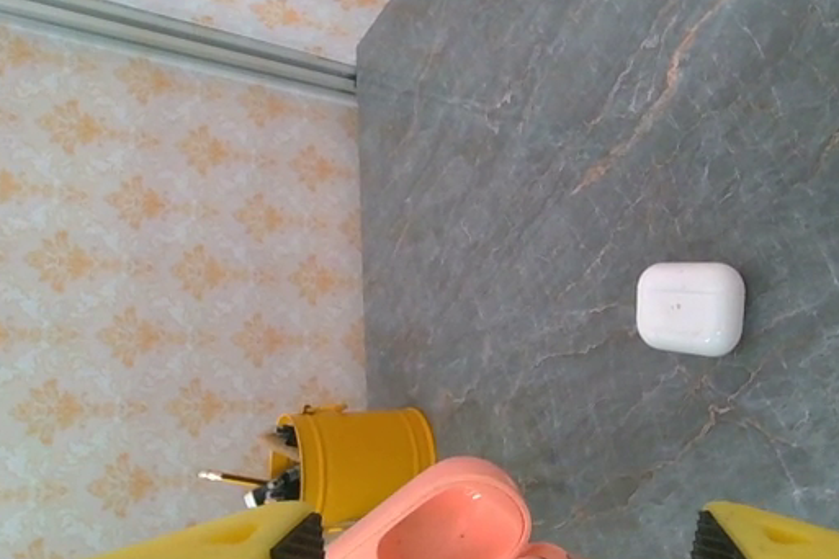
[request] In which lateral direction, left or right, does the white case at (690, 308) sit relative to the gripper?
[A] left
[B] right
[reply] B
[request] How far ahead, along the approach direction, is the white case at (690, 308) from the gripper fingers?
[A] 201 mm
[B] 130 mm
[reply] A
